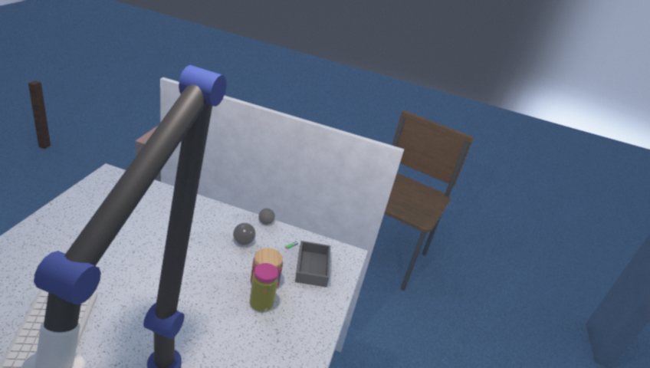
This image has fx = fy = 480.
does the jar located at x=264, y=287 sit further than 190 centimetres away from the lens
Return a boolean.

False

Could you figure out which of the tray located at x=313, y=264 and the point at x=189, y=77 is farther away?

The tray located at x=313, y=264

Could you check if the ball located at x=244, y=234 is closer to the camera than 86 centimetres? Return a boolean.

False

Which one is more in the foreground, the point at x=162, y=318 or the point at x=112, y=248?

The point at x=162, y=318

